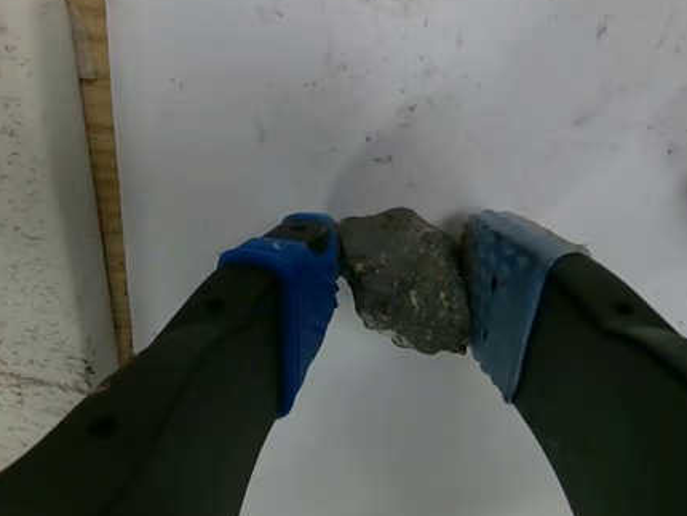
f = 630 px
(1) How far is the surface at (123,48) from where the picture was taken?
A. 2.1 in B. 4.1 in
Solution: B
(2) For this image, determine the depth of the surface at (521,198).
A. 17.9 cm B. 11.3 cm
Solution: B
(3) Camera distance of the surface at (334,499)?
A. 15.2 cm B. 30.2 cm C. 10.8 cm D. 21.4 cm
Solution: A
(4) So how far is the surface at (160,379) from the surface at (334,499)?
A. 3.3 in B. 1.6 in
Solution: A
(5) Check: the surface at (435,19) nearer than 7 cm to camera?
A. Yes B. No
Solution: B
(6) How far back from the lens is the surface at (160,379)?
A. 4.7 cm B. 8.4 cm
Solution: B
